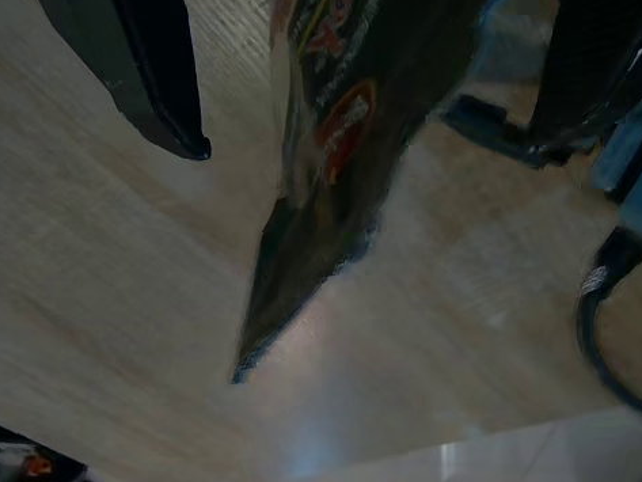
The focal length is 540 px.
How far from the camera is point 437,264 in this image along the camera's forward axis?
0.374 metres

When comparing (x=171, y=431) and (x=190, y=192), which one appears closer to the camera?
(x=190, y=192)

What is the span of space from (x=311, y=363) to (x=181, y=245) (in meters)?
0.174

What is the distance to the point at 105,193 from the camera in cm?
35.3

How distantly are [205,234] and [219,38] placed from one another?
149mm

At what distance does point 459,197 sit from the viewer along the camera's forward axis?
0.328 metres

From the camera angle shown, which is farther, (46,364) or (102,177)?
(46,364)

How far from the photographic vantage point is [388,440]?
0.595 metres

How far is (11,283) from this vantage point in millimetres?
441

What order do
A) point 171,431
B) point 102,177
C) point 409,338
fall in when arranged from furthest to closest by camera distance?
point 171,431, point 409,338, point 102,177

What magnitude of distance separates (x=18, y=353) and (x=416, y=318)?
0.389 m

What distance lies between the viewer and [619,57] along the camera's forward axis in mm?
76

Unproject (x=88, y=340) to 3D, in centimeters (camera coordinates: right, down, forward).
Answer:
(-21.3, 9.1, 49.7)

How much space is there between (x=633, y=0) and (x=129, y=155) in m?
0.301

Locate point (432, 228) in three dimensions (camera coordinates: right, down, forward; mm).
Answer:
(72, -8, 350)

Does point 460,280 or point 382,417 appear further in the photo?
point 382,417

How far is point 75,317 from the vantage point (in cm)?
46.9

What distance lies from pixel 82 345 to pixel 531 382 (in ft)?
1.348

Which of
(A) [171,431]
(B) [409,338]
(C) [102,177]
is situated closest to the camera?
(C) [102,177]

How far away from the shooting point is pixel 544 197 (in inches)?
12.61

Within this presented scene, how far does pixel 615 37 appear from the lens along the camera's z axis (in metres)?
0.076

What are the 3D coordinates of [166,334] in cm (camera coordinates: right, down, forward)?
(-13.6, 8.2, 47.6)

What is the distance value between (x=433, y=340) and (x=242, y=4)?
0.303 meters
